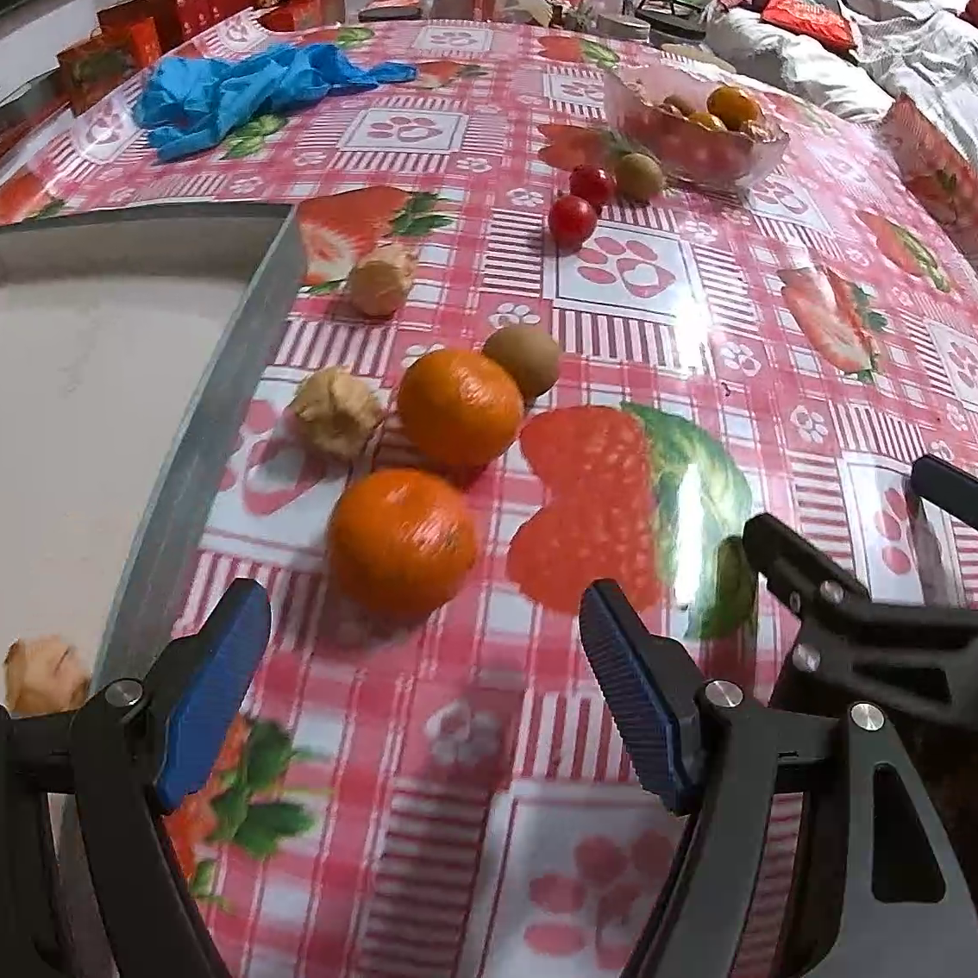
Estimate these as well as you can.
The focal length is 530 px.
### width check, the orange at (402, 536) vs 0.61in: is it wider
Write 1 for yes and 0 for no.
1

### Which one is deeper in the image, the white tray or the orange at (402, 536)?
the white tray

